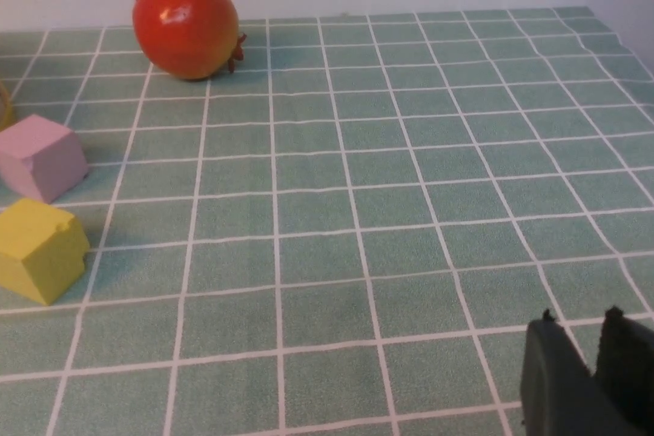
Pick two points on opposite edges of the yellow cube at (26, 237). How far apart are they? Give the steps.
Real size ≈ 5.0 cm
Endpoints: (6, 209), (65, 290)
Apparent size = √((65 - 6)² + (290 - 209)²) = 100 px
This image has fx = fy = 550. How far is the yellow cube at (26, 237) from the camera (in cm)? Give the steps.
Depth = focal length · real size / apparent size = 550 · 5.0 / 100 = 27.5 cm
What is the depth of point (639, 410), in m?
0.101
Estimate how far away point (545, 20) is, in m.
0.552
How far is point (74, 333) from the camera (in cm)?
26.8
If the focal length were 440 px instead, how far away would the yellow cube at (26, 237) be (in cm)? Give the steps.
Depth = focal length · real size / apparent size = 440 · 5.0 / 100 = 22.0 cm
